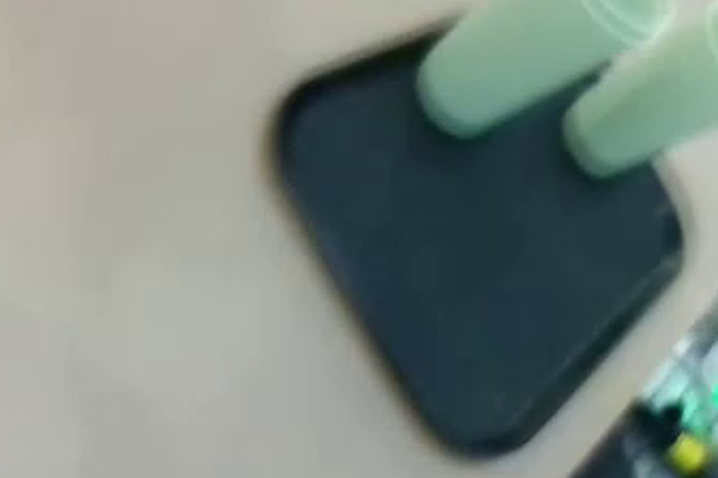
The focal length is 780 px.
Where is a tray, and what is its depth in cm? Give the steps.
Position in the image: (494, 249)
Edges: (382, 49), (587, 376)
Span in the image = sqrt((587 - 382)^2 + (376 - 49)^2) = 386 px
Physical span: about 26.1 cm
Depth = focal length * physical span / span in the image = 780 * 26.1 / 386 = 52.7 cm
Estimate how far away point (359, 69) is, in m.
0.487
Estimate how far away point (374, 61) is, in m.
0.493
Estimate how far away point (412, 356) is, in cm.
46.2
